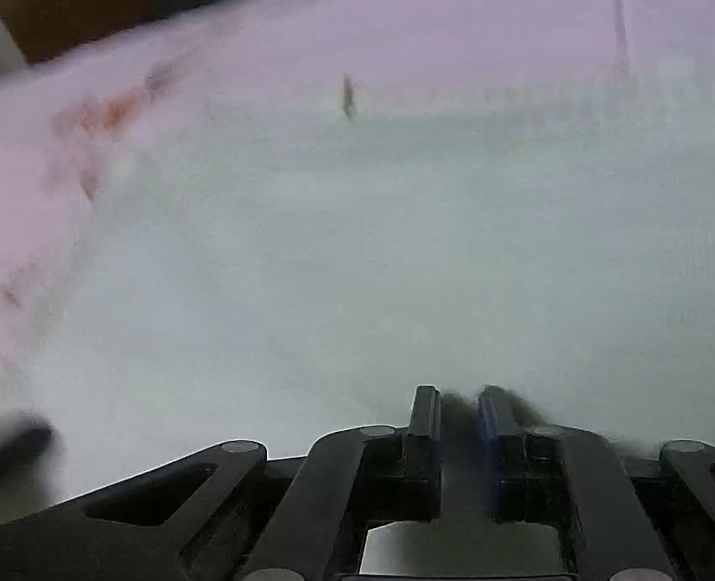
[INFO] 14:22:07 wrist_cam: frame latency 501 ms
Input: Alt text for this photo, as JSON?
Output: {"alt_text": "A black two-fingered gripper above a pale, whitish cloth-like surface, with a pink patterned surface behind it"}
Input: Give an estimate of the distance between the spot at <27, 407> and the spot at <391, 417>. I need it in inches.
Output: approx. 7 inches
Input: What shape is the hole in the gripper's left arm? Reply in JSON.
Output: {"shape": "elongated, rounded wedge"}
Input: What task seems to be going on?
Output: Possibly handling or folding cloth
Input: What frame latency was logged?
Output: 501 ms
